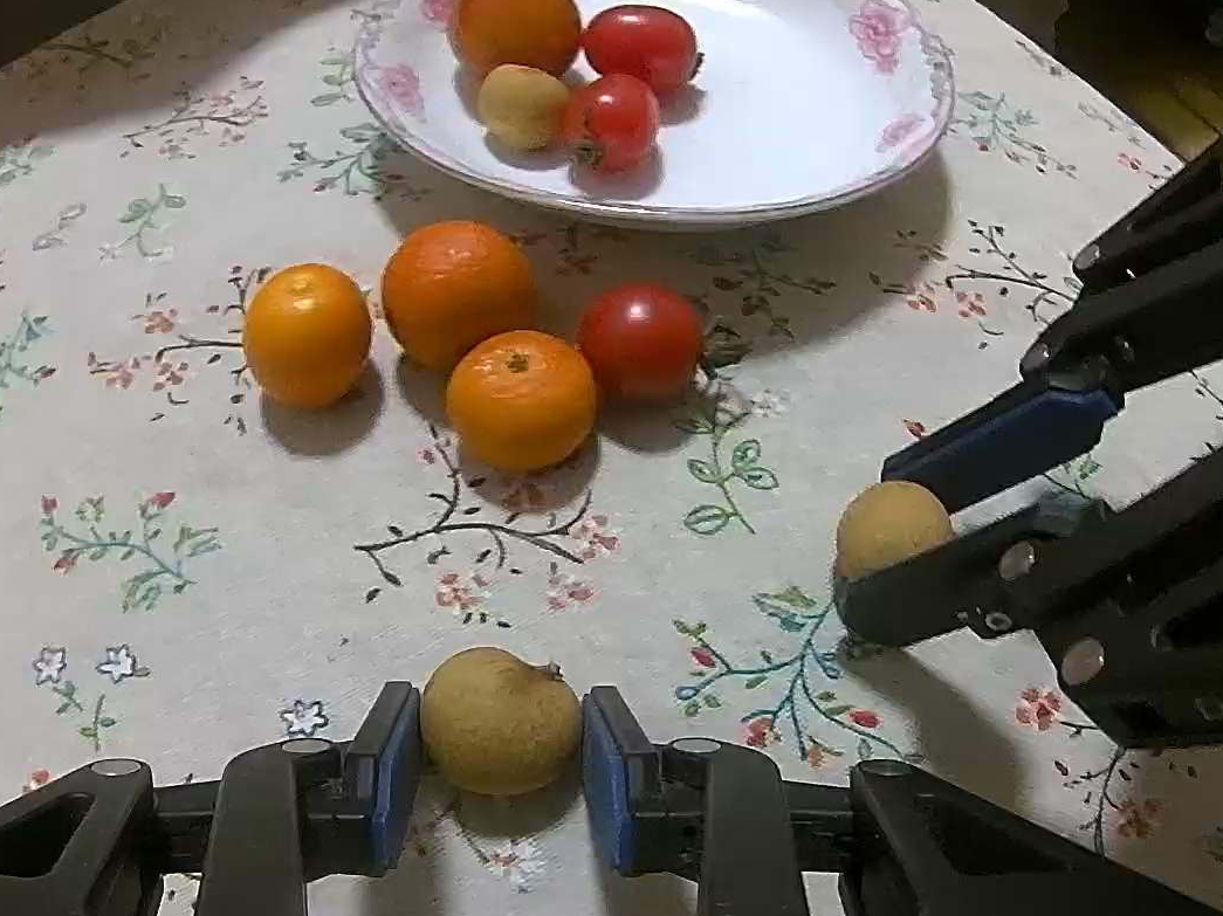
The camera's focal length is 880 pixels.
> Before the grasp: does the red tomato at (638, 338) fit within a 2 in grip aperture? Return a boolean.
true
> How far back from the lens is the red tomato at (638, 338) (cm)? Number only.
18.9
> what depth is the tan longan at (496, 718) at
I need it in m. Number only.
0.146
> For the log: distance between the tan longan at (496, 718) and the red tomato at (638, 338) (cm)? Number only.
9.0
